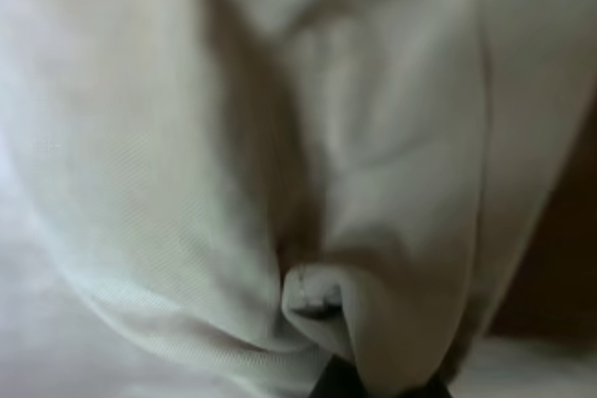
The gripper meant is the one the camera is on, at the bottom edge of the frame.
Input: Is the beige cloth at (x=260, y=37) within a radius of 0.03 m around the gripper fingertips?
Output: Nope
